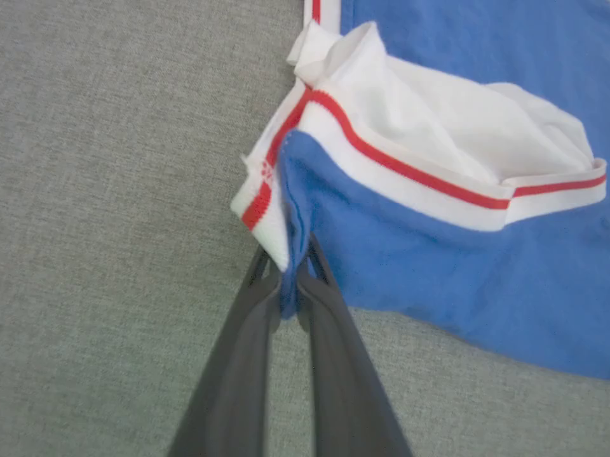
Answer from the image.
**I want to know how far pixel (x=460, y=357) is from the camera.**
About 14.9 centimetres.

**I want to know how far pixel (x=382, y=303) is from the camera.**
About 13.5 centimetres.

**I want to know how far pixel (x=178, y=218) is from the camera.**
About 12.5 centimetres.

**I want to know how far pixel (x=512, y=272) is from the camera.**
About 15.4 centimetres.

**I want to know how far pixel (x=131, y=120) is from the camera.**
About 12.7 centimetres.

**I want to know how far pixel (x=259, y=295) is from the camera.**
About 7.8 centimetres.

